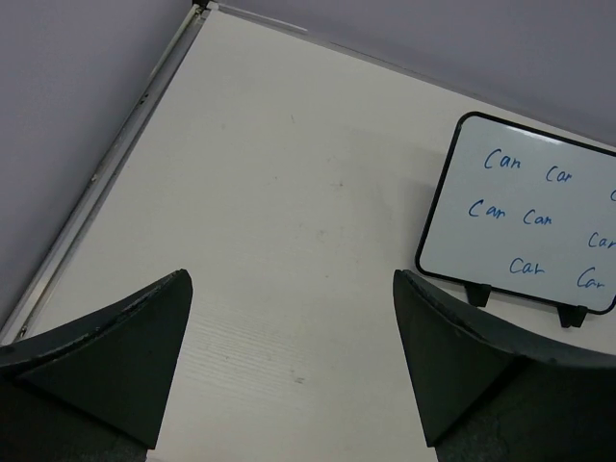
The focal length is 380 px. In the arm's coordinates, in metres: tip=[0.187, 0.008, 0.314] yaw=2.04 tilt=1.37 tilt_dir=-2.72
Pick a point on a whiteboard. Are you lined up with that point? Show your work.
Whiteboard: pixel (521, 223)
Where the gripper would land, going straight down: (243, 376)
Offset right in the image ≈ 0.329 m
Offset up in the image ≈ 0.185 m
Image right, in the arm's axes = (cos(yaw), sin(yaw)) = (cos(2.04), sin(2.04)) = (-0.452, 0.892)
Image up, in the arm's axes = (-sin(yaw), cos(yaw)) = (-0.892, -0.452)
Move = offset right × image right + offset up × image up = 0.329 × (-0.452, 0.892) + 0.185 × (-0.892, -0.452) = (-0.314, 0.210) m
New position = tip + move = (0.187, 0.008) + (-0.314, 0.210) = (-0.127, 0.218) m
Distance to move = √((-0.314)² + 0.210²) = 0.378 m
Lined up (within 0.02 m)? 0.378 ≥ 0.02, so no
